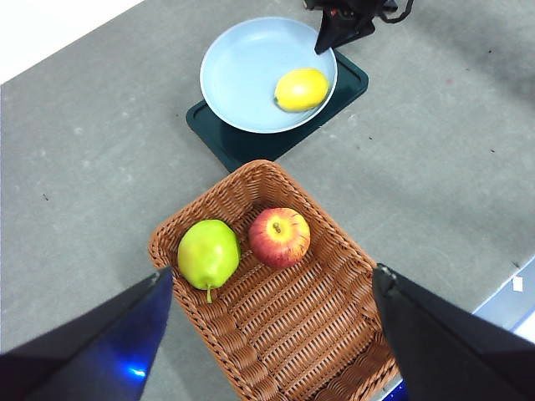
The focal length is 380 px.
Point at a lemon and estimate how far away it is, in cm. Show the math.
Position in the image: (301, 88)
Endpoints: (275, 89), (328, 89)
Size in the image = 328 - 275 = 53 px
Physical size ≈ 8.0 cm
Distance from the camera = focal length · physical size / size in the image = 380 · 8.0 / 53 = 57.4 cm
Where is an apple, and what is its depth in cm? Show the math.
Position in the image: (280, 236)
Endpoints: (249, 241), (309, 234)
Size in the image = √((309 - 249)² + (241 - 234)²) = 60 px
Physical size ≈ 7.2 cm
Distance from the camera = focal length · physical size / size in the image = 380 · 7.2 / 60 = 45.6 cm
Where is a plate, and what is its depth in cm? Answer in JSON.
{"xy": [243, 79], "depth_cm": 61.9}
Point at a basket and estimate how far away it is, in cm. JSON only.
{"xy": [334, 276], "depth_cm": 47.5}
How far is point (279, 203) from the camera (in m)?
0.513
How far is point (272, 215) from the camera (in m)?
0.447
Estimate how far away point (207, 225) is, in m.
0.457
